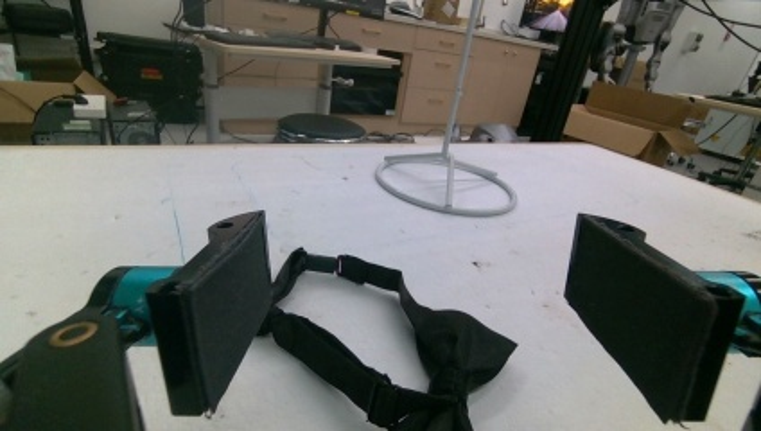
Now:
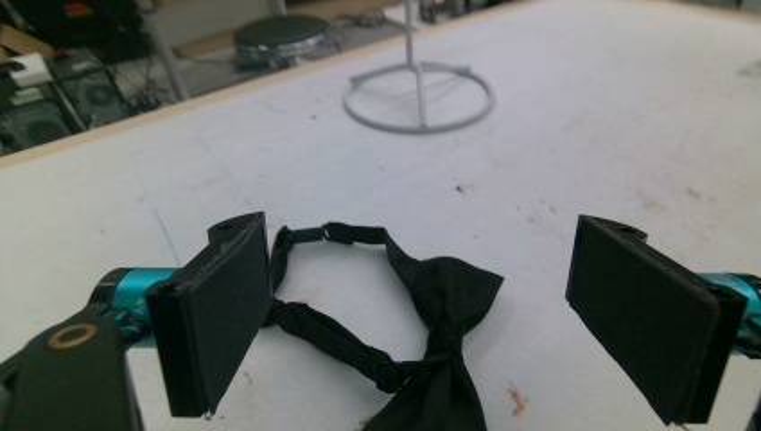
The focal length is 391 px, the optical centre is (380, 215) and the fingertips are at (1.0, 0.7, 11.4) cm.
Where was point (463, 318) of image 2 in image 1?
[472, 369]
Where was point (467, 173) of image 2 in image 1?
[485, 253]
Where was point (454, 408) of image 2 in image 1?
out of view
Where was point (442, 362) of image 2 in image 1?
[445, 404]
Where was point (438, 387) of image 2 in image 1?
[438, 427]
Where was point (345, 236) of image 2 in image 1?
[358, 274]
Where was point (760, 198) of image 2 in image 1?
out of view
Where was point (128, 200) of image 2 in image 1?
[152, 198]
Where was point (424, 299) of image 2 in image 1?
[433, 342]
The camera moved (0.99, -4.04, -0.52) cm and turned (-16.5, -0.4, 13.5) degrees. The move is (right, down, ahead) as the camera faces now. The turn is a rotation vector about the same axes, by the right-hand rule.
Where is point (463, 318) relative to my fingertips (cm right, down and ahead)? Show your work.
Same point in image 1: (472, 369)
Lens distortion: small
Corrected for the turn = (472, 369) rotated by (16.5, 0.4, -13.5) degrees = (488, 226)
Disparity in y = 226 - 318 = -92 px
Pixels from centre = 226 - 215 = 11 px
Depth = (focal length * move down - pixels from centre * move ahead) / disparity = (391 * (-4.04) - 11 * (-0.52)) / (-92) = (-1579.64 - (-5.72)) / (-92) = -1573.92 / (-92) = 17.1 cm
Right of the camera = (x - centre x) * depth / focal length = (463 - 380) * 17.1 / 391 = 3.6 cm
Down from the camera = (y - centre y) * depth / focal length = (318 - 215) * 17.1 / 391 = 4.5 cm
Offset = (right, down, depth) - fingertips = (3.6, 4.5, 17.1) - (1.0, 0.7, 11.4) = (2.6, 3.8, 5.7) cm
Is that point where the fingertips would close? no
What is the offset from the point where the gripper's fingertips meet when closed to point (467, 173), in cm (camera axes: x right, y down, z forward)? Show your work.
Same point in image 1: (485, 253)
Lens distortion: small
Corrected for the turn = (485, 253) rotated by (16.5, 0.4, -13.5) degrees = (483, 113)
Disparity in y = 113 - 173 = -60 px
Pixels from centre = 113 - 215 = -102 px
Depth = (focal length * move down - pixels from centre * move ahead) / disparity = (391 * (-4.04) - (-102) * (-0.52)) / (-60) = (-1579.64 - 53.04) / (-60) = -1632.68 / (-60) = 27.2 cm
Right of the camera = (x - centre x) * depth / focal length = (467 - 380) * 27.2 / 391 = 6.1 cm
Down from the camera = (y - centre y) * depth / focal length = (173 - 215) * 27.2 / 391 = -2.9 cm
Offset = (right, down, depth) - fingertips = (6.1, -2.9, 27.2) - (1.0, 0.7, 11.4) = (5.1, -3.6, 15.8) cm
Is that point where the fingertips would close? no
